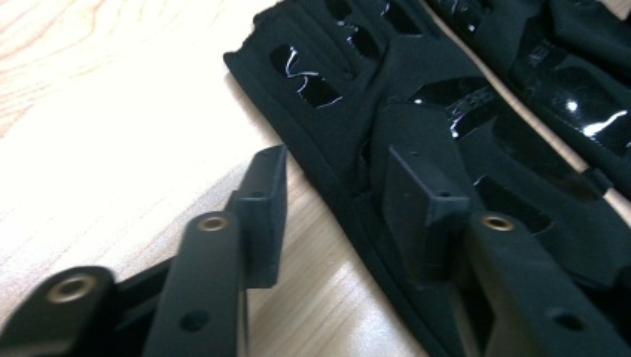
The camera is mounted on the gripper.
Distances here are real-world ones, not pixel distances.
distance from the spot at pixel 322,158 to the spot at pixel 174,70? My estimate is 66 mm.
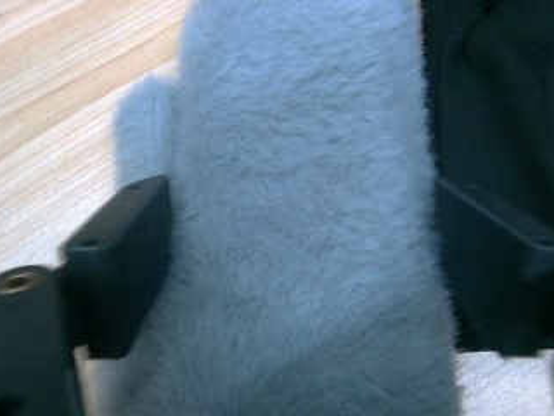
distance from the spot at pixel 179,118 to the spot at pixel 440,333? My estimate is 97 mm.
